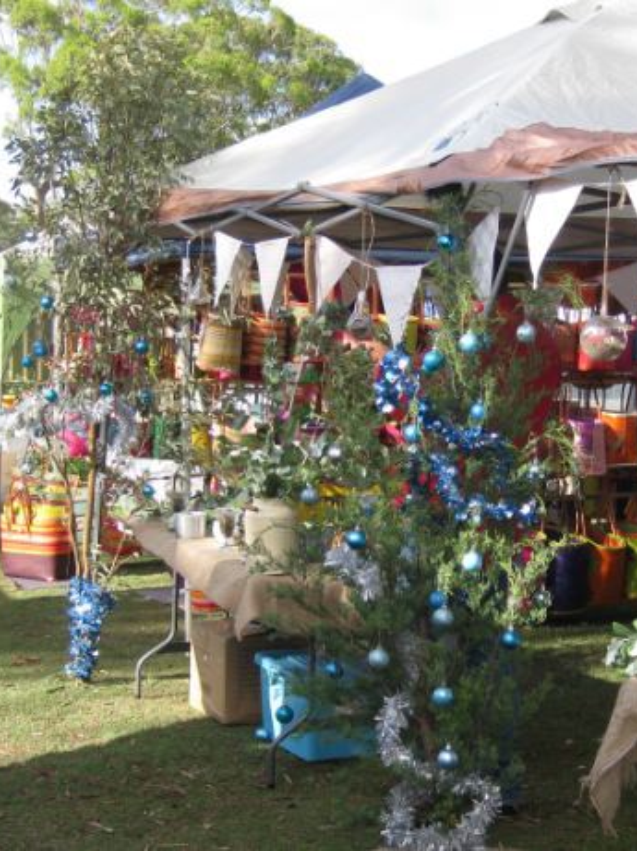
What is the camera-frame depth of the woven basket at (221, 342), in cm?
634.8
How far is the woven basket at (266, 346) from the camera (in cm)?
655.9
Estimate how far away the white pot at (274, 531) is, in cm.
459.0
